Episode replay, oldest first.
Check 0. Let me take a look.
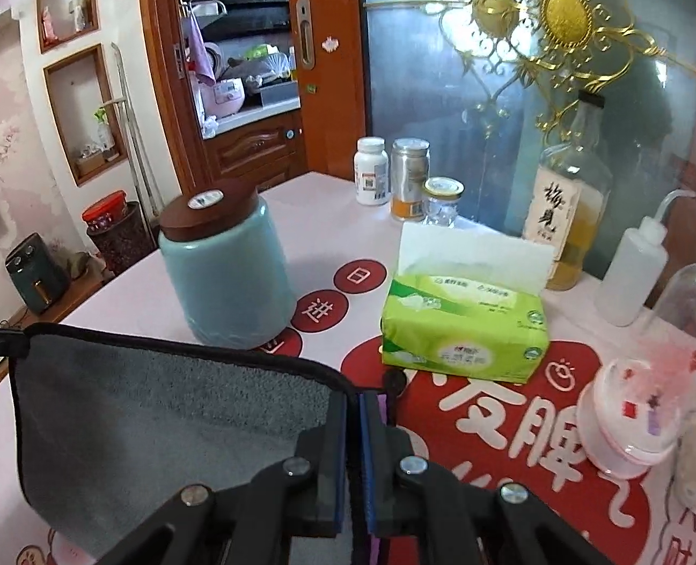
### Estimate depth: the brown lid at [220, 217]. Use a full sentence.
In camera coordinates, the brown lid at [220, 217] has a depth of 0.229 meters.

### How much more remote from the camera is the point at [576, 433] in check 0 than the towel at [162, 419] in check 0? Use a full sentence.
The depth of the point at [576, 433] in check 0 exceeds that of the towel at [162, 419] in check 0 by 0.051 meters.

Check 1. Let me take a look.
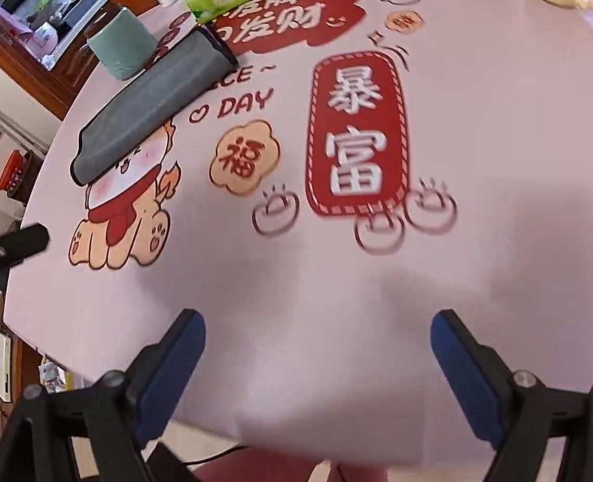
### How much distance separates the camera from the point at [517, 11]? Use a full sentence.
The distance between the lens and the point at [517, 11] is 0.269 meters.

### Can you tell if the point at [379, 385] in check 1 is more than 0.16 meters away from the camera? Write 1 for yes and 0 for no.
1

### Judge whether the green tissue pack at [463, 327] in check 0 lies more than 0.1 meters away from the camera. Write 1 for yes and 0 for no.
1

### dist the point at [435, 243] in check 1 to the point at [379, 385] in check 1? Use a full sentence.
The straight-line distance between the point at [435, 243] in check 1 and the point at [379, 385] in check 1 is 0.114 meters.

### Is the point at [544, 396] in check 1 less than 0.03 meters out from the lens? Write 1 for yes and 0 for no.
0

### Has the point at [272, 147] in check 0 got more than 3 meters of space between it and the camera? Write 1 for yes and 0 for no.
0

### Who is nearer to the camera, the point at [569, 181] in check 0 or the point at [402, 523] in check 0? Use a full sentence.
Between the point at [569, 181] in check 0 and the point at [402, 523] in check 0, the one more in the foreground is the point at [402, 523] in check 0.

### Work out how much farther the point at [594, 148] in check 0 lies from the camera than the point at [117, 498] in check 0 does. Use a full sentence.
The extra depth of the point at [594, 148] in check 0 over the point at [117, 498] in check 0 is 0.118 meters.

